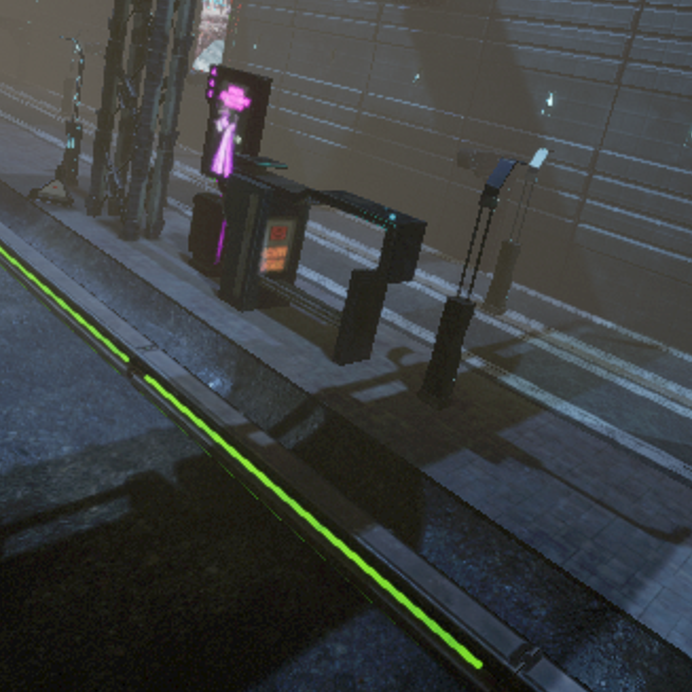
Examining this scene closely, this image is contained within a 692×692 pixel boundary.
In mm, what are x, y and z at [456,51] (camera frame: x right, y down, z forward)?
(4710, -12604, 27140)

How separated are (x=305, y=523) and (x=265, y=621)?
206 centimetres

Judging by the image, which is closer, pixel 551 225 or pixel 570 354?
pixel 570 354

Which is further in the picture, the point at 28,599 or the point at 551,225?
the point at 551,225

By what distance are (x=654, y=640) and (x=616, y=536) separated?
2180 mm

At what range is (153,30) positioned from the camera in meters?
18.9

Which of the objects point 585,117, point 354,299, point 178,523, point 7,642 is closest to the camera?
point 7,642

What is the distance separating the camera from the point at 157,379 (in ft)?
50.9

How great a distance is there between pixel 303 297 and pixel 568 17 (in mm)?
15660

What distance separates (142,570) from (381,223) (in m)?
8.16

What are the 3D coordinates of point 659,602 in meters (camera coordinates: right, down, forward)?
(4.79, 3.77, 11.15)

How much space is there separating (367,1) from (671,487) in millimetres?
25434

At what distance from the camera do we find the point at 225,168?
19097 mm

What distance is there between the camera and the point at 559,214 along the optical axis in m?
25.6

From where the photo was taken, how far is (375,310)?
1644cm

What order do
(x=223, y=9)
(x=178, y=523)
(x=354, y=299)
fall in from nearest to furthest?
(x=178, y=523) < (x=354, y=299) < (x=223, y=9)

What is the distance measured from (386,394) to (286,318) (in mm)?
4228

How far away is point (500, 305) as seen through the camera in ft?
73.9

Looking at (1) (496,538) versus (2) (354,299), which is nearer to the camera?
(1) (496,538)

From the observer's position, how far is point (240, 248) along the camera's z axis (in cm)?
1782

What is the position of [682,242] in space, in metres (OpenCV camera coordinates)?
(11.43, -3.64, 22.64)

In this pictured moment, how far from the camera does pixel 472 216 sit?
28.2 meters

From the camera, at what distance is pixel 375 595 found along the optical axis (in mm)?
11328
